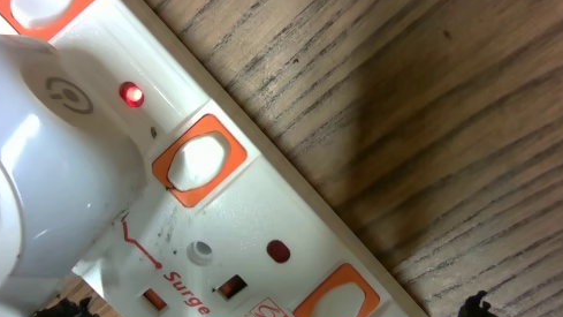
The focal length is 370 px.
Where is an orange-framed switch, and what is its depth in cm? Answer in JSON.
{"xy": [210, 128], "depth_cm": 9.7}
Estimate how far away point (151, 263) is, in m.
0.11
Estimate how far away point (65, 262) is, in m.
0.08
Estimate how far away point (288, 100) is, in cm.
11.3
